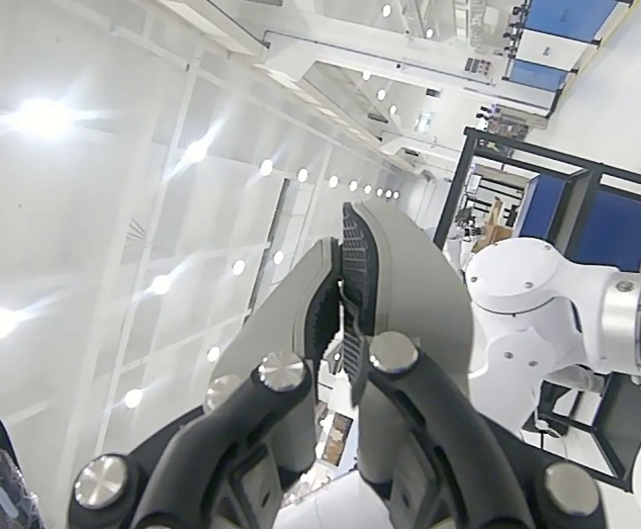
the spot at pixel (630, 367) or the spot at pixel (267, 363) in front = spot at pixel (267, 363)
the spot at pixel (539, 471) or the spot at pixel (619, 358) in front = spot at pixel (539, 471)
the spot at pixel (278, 435) or the spot at pixel (9, 524) in front = spot at pixel (278, 435)
the spot at pixel (9, 524) ↔ the spot at pixel (630, 367) distance (mm) = 586
